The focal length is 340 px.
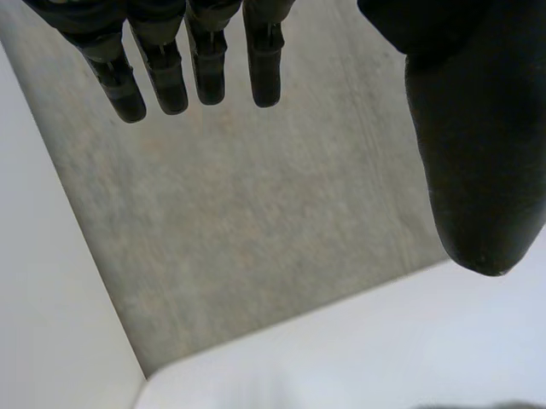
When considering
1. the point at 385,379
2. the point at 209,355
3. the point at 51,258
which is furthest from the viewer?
the point at 209,355

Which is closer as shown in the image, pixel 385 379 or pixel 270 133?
pixel 385 379

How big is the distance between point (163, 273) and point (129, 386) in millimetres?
197

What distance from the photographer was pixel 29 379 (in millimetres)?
383

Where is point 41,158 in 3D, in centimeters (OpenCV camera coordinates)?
(-39.4, -8.2, 56.3)

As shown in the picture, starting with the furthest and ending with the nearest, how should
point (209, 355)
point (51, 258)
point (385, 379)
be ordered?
point (209, 355) → point (51, 258) → point (385, 379)

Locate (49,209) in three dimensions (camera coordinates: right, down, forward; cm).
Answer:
(-36.3, 0.3, 53.6)

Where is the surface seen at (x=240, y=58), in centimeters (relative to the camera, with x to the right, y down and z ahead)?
(-6.0, -26.8, 59.9)

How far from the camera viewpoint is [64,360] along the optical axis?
17.66 inches

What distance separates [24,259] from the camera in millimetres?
445

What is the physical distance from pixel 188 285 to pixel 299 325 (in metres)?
0.224

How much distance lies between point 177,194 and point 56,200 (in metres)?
0.200

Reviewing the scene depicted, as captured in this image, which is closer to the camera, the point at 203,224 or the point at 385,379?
the point at 385,379

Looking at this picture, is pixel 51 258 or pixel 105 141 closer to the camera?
pixel 51 258

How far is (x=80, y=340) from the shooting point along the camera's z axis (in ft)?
1.630

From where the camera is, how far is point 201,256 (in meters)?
0.643

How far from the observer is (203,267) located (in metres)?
0.646

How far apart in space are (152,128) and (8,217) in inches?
10.30

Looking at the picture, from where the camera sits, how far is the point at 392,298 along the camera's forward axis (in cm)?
58.8

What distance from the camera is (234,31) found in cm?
59.3

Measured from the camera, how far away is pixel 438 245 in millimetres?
687

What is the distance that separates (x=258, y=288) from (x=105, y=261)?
294mm

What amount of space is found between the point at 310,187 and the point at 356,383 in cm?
34.4
